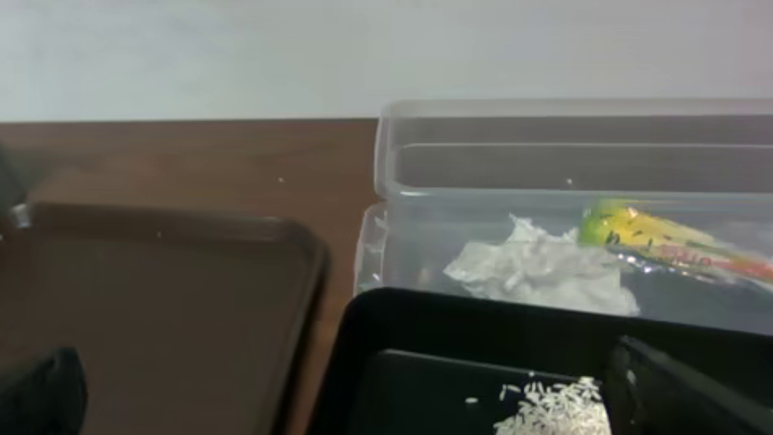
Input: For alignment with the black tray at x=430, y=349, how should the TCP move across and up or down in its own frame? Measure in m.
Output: Right 0.055 m, down 0.137 m
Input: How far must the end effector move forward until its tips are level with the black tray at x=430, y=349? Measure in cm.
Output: 17.0 cm
